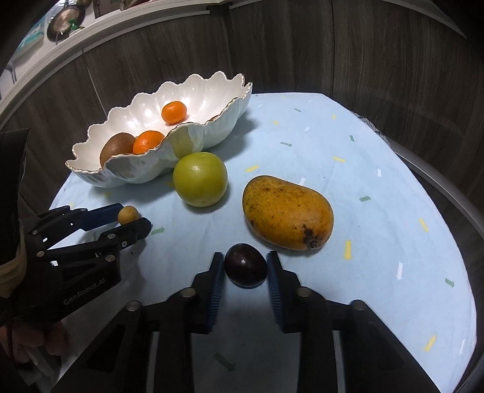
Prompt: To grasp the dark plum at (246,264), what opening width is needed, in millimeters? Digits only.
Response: 30

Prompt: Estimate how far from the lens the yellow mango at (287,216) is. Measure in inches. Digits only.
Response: 4.3

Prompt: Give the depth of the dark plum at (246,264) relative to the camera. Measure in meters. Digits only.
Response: 0.106

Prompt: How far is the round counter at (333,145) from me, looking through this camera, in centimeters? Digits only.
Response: 20.1

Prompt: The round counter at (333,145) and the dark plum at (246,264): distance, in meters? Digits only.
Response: 0.181

